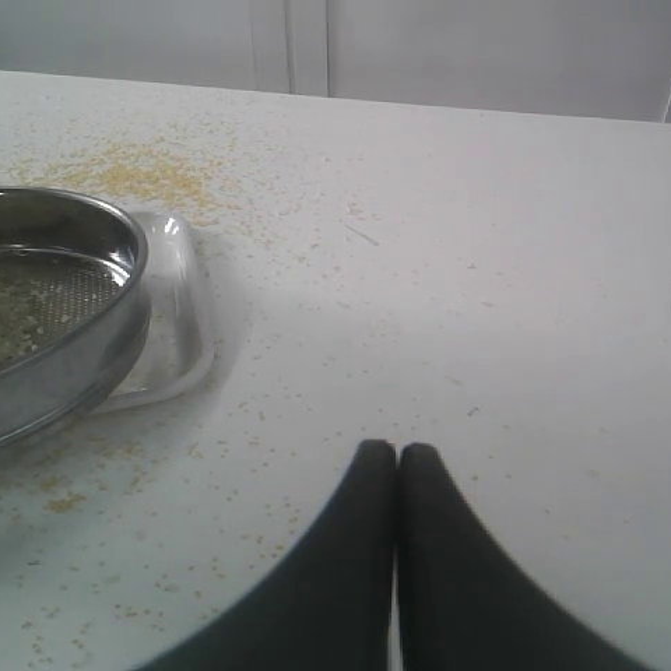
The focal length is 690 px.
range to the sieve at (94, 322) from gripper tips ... 23.6 cm.
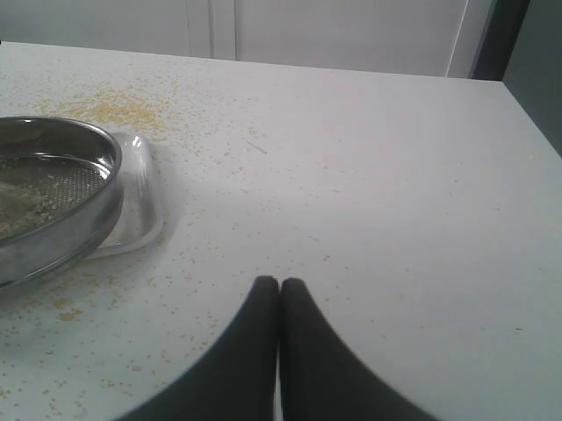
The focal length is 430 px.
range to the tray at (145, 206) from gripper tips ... 30.5 cm.
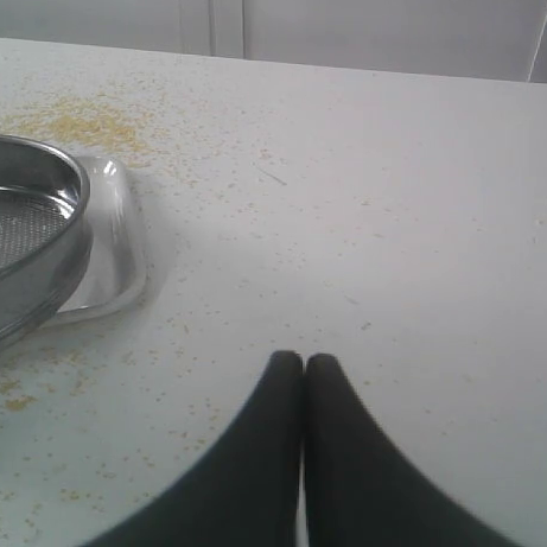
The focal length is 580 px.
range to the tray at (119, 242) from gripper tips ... 31.8 cm.
